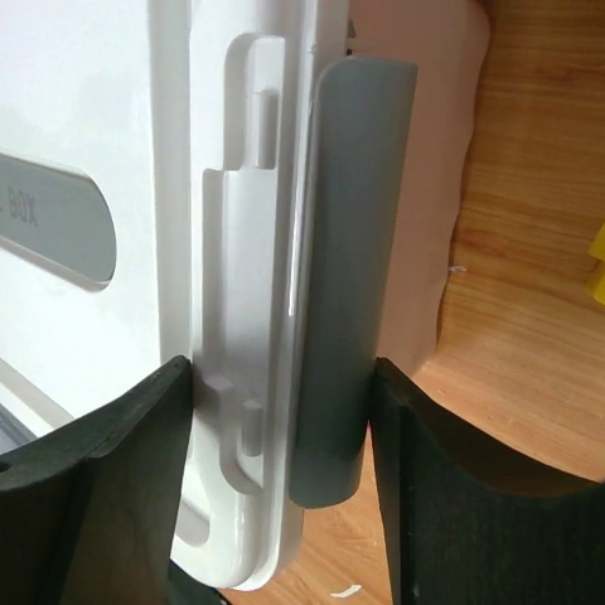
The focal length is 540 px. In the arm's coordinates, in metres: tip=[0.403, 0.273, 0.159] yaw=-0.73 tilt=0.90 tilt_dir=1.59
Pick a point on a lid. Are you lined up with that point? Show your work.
Lid: at (87, 270)
Going straight down, the gripper lands at: (282, 370)
Error right in the picture ≈ -0.064 m
Error up in the picture ≈ 0.022 m
Picture right, in the arm's axes = (cos(yaw), sin(yaw)) = (cos(-0.73), sin(-0.73)) = (0.745, -0.667)
Picture up, in the arm's axes = (-sin(yaw), cos(yaw)) = (0.667, 0.745)
Move = error right * picture right + error up * picture up = -0.064 * (0.745, -0.667) + 0.022 * (0.667, 0.745) = (-0.033, 0.059) m
Target = tip + move = (0.403, 0.273) + (-0.033, 0.059) = (0.370, 0.332) m
Distance to move = sqrt((-0.033)^2 + 0.059^2) = 0.068 m
Lined up (within 0.02 m)? 0.068 >= 0.02, so no
